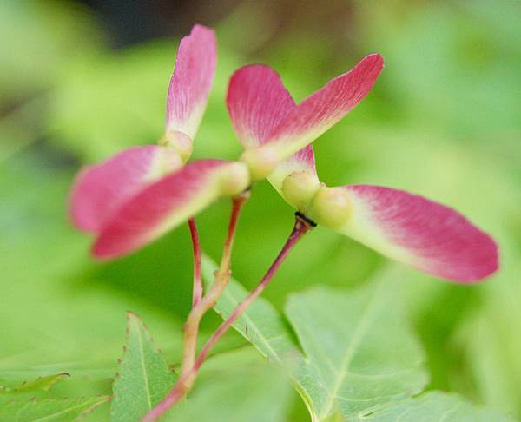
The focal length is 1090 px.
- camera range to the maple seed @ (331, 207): 0.086 m.
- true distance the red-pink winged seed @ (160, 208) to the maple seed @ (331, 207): 0.017 m.
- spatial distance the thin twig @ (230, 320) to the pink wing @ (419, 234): 0.016 m.
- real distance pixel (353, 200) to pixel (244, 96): 0.012 m.
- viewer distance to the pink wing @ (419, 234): 0.084 m.
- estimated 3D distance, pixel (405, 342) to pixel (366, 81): 0.044 m.
